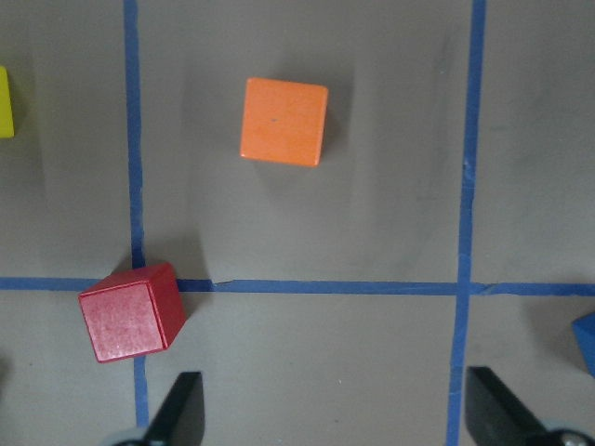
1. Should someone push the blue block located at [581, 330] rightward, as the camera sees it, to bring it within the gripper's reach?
No
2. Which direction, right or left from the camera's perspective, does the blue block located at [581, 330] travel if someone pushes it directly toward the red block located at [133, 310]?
Left
